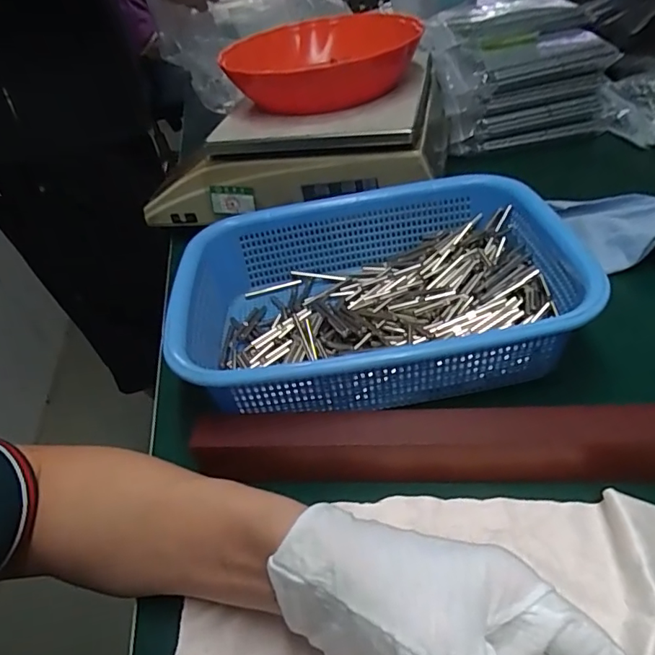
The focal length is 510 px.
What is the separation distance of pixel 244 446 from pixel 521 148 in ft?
1.713

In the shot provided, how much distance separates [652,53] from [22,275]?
1545mm

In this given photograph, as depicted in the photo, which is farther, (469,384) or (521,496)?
(469,384)

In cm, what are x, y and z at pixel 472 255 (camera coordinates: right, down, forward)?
(12.0, -6.0, 42.6)

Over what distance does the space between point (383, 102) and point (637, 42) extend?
40.9 centimetres

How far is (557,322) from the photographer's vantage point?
297 millimetres

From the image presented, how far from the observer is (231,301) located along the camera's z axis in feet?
1.566

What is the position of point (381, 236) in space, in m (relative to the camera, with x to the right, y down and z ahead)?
(0.050, -0.083, 0.470)

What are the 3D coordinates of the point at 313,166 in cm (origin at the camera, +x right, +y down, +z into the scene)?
(-1.3, -15.3, 48.9)

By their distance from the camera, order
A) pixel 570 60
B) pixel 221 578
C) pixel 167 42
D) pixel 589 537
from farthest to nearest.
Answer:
pixel 167 42
pixel 570 60
pixel 589 537
pixel 221 578

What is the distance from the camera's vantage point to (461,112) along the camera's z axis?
598 millimetres

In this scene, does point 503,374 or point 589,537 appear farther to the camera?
point 503,374

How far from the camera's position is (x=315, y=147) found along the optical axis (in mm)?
477

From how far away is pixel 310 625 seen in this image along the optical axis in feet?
0.678

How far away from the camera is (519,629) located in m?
0.188

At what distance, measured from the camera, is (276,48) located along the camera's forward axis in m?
0.604

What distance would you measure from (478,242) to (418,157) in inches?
3.88

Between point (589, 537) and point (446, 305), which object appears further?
point (446, 305)

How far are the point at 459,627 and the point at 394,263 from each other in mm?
330

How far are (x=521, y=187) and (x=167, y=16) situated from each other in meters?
0.604

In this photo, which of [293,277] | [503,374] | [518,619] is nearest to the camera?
[518,619]

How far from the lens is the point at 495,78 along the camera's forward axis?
57.9 centimetres

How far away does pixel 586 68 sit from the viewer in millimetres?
580
